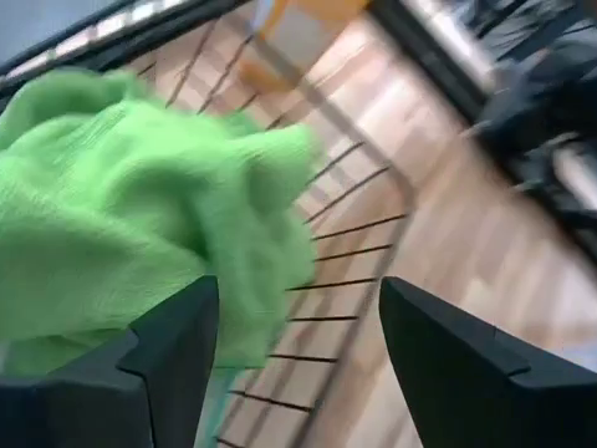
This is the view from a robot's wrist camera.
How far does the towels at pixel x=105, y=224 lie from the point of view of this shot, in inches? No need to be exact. Maybe 5 in.
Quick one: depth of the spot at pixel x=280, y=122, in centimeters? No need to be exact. Estimated at 41 cm.
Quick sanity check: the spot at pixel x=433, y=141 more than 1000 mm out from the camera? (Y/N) N
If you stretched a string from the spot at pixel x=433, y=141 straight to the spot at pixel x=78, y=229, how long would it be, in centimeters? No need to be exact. That's roughly 49 cm.
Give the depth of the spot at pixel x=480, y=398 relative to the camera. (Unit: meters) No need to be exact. The camera is 0.07 m from the spot at pixel x=480, y=398.
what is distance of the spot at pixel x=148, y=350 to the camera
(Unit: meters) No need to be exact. Around 0.06 m.
